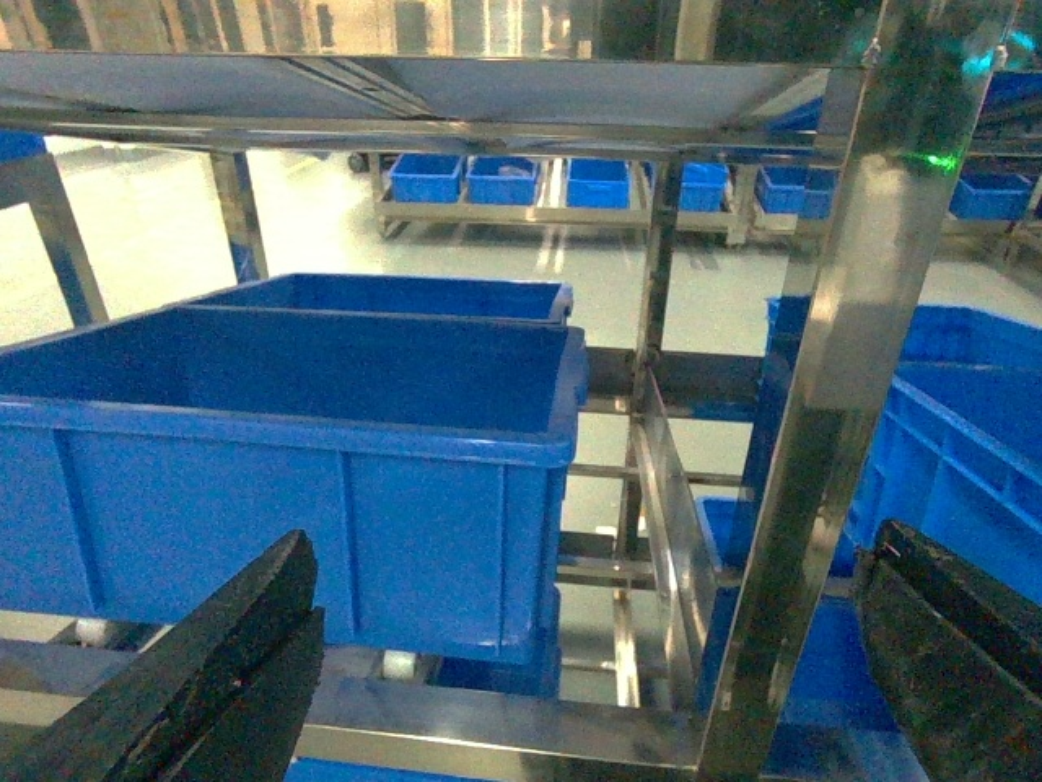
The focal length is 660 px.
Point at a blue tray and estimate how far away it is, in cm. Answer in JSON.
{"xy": [355, 292], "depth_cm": 106.7}
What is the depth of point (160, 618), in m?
0.462
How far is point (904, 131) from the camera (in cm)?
21.0
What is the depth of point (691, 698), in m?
0.476
